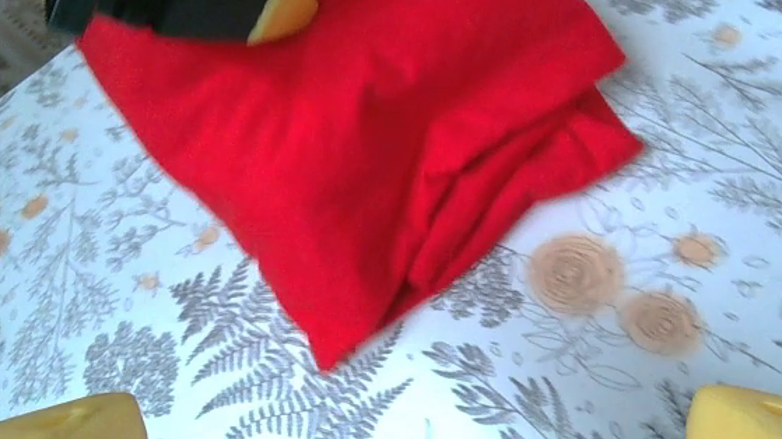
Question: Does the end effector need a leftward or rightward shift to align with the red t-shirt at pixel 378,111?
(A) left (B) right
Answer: A

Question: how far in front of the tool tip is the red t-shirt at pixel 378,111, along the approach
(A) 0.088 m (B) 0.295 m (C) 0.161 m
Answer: C

